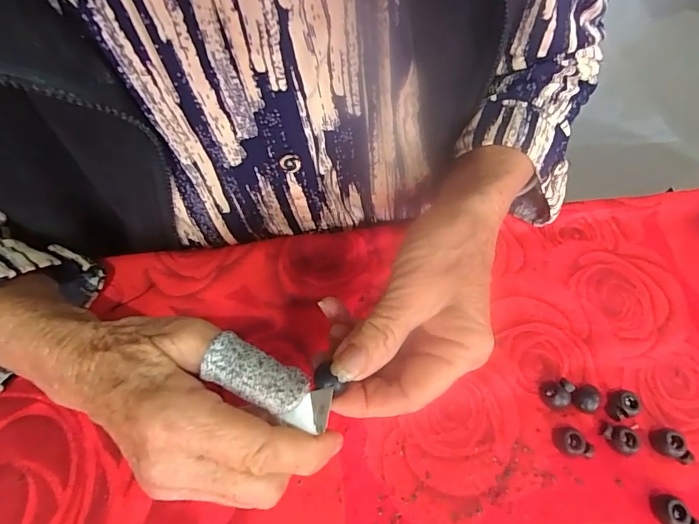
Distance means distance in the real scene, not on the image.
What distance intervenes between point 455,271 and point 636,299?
17.7 cm

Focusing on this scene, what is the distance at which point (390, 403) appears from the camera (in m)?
0.183

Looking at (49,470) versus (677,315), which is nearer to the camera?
(49,470)

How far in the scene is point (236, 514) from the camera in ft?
0.695

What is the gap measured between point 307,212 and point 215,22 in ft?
0.406

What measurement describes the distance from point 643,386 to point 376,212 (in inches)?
8.02

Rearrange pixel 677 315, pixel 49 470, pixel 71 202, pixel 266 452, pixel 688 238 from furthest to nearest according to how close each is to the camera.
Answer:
pixel 688 238, pixel 677 315, pixel 71 202, pixel 49 470, pixel 266 452

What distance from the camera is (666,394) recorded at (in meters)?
0.252

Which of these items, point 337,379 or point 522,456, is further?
point 522,456

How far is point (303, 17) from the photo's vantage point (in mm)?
178

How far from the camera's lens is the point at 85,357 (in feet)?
0.600

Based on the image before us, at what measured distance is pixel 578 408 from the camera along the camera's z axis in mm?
242

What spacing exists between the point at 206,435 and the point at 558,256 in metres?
0.262

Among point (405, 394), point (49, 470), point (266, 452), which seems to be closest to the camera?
point (266, 452)

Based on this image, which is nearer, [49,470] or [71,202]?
[49,470]

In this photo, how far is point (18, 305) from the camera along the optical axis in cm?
20.3

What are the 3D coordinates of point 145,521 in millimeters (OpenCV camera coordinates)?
(-103, 132, 207)

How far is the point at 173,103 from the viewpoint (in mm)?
195

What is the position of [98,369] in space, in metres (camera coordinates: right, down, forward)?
(-0.110, 0.047, 0.178)

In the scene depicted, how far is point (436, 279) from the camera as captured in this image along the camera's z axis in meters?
0.187

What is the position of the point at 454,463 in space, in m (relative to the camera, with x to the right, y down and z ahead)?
(0.060, 0.115, 0.232)

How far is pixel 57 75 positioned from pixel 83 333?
11.2 centimetres
